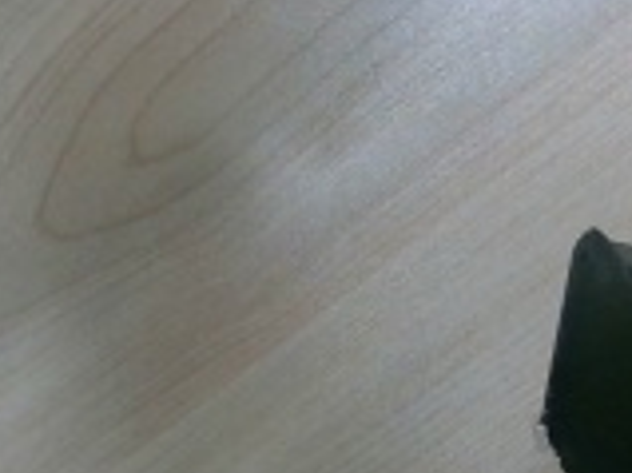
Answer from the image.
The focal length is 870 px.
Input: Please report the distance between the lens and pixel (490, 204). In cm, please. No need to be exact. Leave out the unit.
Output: 17
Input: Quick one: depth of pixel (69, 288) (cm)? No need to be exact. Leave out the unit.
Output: 16
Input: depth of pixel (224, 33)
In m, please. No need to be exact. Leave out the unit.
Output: 0.15
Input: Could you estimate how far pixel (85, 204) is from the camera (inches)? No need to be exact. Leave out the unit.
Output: 6
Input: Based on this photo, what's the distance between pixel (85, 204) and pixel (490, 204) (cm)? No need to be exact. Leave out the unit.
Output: 8
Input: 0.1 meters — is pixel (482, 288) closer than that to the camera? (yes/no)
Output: No
